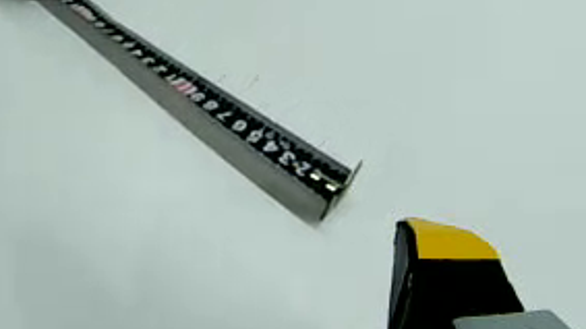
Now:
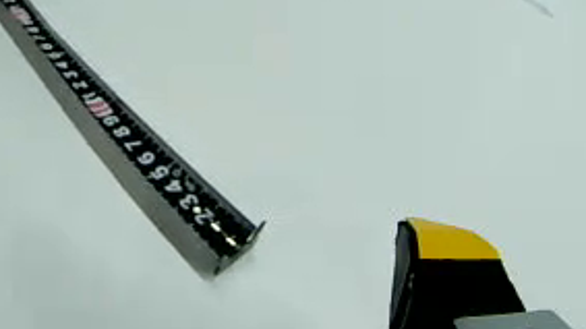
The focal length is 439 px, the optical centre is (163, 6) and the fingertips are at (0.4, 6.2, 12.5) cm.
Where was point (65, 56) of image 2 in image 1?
[138, 45]
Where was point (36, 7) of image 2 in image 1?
[95, 4]
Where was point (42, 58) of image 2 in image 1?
[116, 50]
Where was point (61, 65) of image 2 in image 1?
[137, 53]
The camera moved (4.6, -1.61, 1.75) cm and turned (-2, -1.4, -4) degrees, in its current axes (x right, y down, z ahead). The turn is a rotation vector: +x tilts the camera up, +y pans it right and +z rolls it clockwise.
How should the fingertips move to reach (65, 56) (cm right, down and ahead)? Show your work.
In image 1: (138, 45)
Lens distortion: small
Corrected for the turn = (138, 45) rotated by (2, 1.4, 4) degrees = (147, 28)
Disparity in x = 147 - 65 = 82 px
Pixels from centre = 147 - 163 = -16 px
Depth = (focal length * move right - pixels from centre * move ahead) / disparity = (439 * 4.6 - (-16) * 1.75) / 82 = (2019.4 - (-28)) / 82 = 2047.4 / 82 = 25.0 cm
Right of the camera = (x - centre x) * depth / focal length = (65 - 163) * 25.0 / 439 = -5.6 cm
Down from the camera = (y - centre y) * depth / focal length = (56 - 6) * 25.0 / 439 = 2.8 cm
From the fingertips = (right, down, depth) - fingertips = (-5.6, 2.8, 25.0) - (0.4, 6.2, 12.5) = (-6.0, -3.4, 12.5) cm
Is that point where the fingertips would close? no
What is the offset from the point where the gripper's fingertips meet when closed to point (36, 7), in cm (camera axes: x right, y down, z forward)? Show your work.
In image 1: (95, 4)
Lens distortion: small
Corrected for the turn = (95, 4) rotated by (2, 1.4, 4) degrees = (107, -16)
Disparity in x = 107 - 36 = 71 px
Pixels from centre = 107 - 163 = -56 px
Depth = (focal length * move right - pixels from centre * move ahead) / disparity = (439 * 4.6 - (-56) * 1.75) / 71 = (2019.4 - (-98)) / 71 = 2117.4 / 71 = 29.8 cm
Right of the camera ≈ -8.9 cm
Down from the camera ≈ 0.0 cm
From the fingertips = (right, down, depth) - fingertips = (-8.9, 0.0, 29.8) - (0.4, 6.2, 12.5) = (-9.3, -6.2, 17.3) cm
Is that point where the fingertips would close? no
